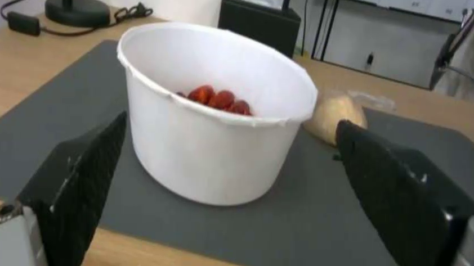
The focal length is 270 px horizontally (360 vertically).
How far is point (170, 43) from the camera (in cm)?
40.0
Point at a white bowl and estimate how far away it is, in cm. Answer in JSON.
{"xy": [219, 158], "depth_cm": 25.3}
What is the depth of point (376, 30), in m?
2.816
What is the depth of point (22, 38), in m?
0.515
